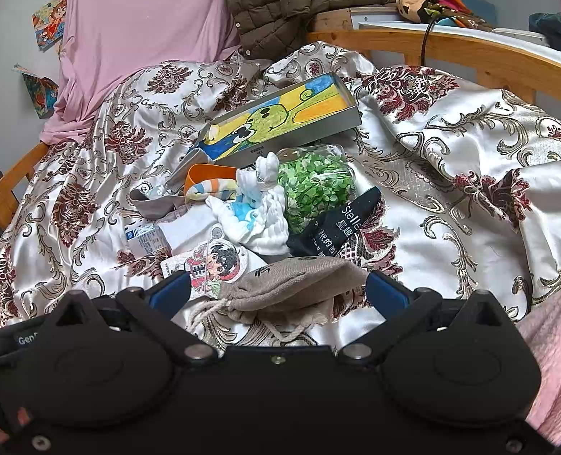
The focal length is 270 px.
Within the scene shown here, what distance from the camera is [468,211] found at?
0.24m

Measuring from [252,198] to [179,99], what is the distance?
26.12 inches

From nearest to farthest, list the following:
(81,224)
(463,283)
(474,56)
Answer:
(463,283), (474,56), (81,224)

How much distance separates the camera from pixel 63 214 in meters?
0.43

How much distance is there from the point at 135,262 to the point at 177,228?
125 millimetres

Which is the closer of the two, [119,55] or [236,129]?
[236,129]

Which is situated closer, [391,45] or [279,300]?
[279,300]

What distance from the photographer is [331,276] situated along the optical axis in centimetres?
19.2

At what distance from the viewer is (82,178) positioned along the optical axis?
0.57 metres

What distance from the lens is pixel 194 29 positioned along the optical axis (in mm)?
1004

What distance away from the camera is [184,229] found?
0.901 ft

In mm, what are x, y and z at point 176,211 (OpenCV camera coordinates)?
(-129, -19, 317)

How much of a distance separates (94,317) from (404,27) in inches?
28.04

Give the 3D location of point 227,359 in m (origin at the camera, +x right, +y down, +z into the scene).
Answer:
(-0.013, 0.032, 0.058)

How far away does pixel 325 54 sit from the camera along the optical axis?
0.66 m

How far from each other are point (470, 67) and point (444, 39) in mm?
79

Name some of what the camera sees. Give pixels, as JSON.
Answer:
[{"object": "satin bedspread", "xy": [443, 216]}]

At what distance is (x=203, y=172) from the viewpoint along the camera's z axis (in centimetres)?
33.7
